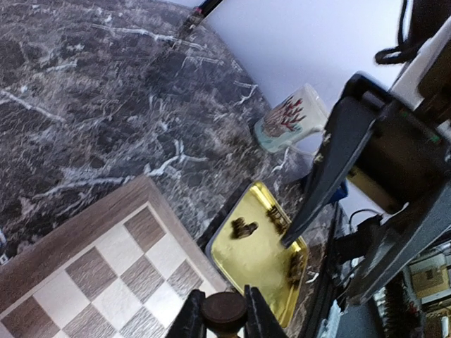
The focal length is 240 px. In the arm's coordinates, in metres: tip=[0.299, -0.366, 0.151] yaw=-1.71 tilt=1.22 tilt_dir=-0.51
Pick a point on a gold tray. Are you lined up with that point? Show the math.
Gold tray: pixel (256, 260)
Going straight down, the gripper lands at: (126, 304)
Gap right in the picture ≈ 0.187 m
Gap up in the picture ≈ 0.079 m
Picture right, in the arm's axes = (cos(yaw), sin(yaw)) = (cos(-1.71), sin(-1.71)) = (-0.139, -0.990)
Picture up, in the arm's axes = (-sin(yaw), cos(yaw)) = (0.990, -0.139)
Move = gap right * picture right + gap up * picture up = 0.187 * (-0.139, -0.990) + 0.079 * (0.990, -0.139) = (0.052, -0.196) m
New position = tip + move = (0.299, -0.366) + (0.052, -0.196) = (0.351, -0.562) m
Length of the move = sqrt(0.052^2 + (-0.196)^2) = 0.203 m
Lined up (within 0.02 m)? 0.203 >= 0.02, so no
